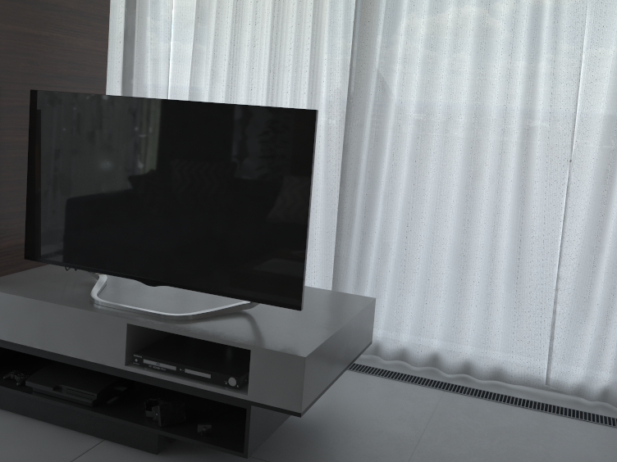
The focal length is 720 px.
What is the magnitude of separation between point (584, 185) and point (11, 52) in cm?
262

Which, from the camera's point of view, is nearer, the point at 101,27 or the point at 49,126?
the point at 49,126

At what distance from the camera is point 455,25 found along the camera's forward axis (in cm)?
352

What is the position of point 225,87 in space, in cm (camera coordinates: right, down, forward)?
(-47, -82, 407)

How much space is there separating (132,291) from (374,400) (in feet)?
3.98

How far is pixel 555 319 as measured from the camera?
3567 millimetres

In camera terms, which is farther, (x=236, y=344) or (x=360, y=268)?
(x=360, y=268)

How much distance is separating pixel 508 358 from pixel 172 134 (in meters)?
2.04

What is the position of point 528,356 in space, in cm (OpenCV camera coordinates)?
(106, 61, 364)

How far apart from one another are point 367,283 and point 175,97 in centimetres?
153

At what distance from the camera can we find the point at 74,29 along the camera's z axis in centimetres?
318

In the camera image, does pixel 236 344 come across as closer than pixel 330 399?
Yes

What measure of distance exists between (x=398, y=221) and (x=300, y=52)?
1.04m

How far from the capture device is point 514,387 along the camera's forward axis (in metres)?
3.69

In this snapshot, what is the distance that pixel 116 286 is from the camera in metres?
2.99

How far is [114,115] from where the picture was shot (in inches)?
107

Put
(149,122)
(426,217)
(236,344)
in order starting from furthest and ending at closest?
(426,217) → (149,122) → (236,344)

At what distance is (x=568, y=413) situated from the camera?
3.48m

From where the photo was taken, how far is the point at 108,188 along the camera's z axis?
2772mm

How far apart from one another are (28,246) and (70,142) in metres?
0.48

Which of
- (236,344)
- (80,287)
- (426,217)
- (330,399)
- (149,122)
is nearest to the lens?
(236,344)

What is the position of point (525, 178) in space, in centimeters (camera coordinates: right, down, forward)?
(102, -25, 348)

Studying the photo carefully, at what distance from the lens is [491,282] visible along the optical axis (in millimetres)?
3627
